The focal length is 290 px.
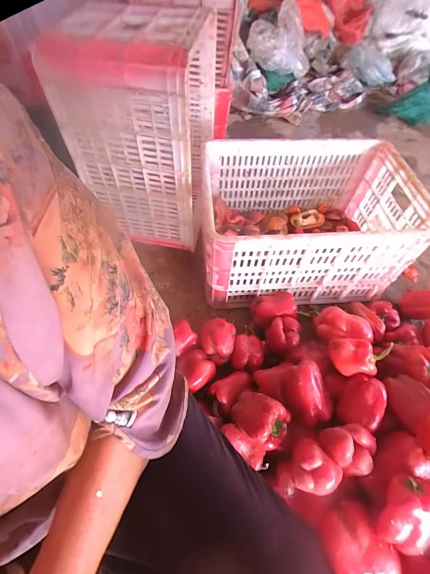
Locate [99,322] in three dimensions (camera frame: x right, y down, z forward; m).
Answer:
(-0.083, 0.025, 0.208)

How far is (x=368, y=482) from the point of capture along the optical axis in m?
0.539

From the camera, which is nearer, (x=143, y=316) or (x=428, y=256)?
(x=143, y=316)

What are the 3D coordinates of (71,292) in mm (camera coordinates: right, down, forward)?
(-86, 3, 173)

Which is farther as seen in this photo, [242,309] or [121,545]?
[242,309]

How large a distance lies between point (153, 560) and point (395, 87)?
1917 mm

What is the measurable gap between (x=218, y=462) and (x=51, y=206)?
10.59 inches

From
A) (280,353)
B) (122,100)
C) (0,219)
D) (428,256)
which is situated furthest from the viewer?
(428,256)

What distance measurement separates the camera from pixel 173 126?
1.878 ft

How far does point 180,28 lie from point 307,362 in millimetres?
743

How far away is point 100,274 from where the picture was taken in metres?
0.197

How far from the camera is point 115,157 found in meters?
0.664

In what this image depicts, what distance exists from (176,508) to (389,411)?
48.2cm

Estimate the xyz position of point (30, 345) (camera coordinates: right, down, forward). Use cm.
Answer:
(-10.0, 3.2, 15.8)

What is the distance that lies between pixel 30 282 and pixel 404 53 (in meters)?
2.012

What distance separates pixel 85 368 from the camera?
0.195 meters

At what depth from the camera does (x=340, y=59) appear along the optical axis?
141.8 centimetres

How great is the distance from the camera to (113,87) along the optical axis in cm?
54.8

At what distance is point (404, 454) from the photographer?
51.9cm

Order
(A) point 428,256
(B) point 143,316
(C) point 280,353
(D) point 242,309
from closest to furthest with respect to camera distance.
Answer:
(B) point 143,316, (C) point 280,353, (D) point 242,309, (A) point 428,256

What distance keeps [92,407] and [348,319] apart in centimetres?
57.1

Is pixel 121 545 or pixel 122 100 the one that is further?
pixel 122 100

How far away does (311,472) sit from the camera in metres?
0.472
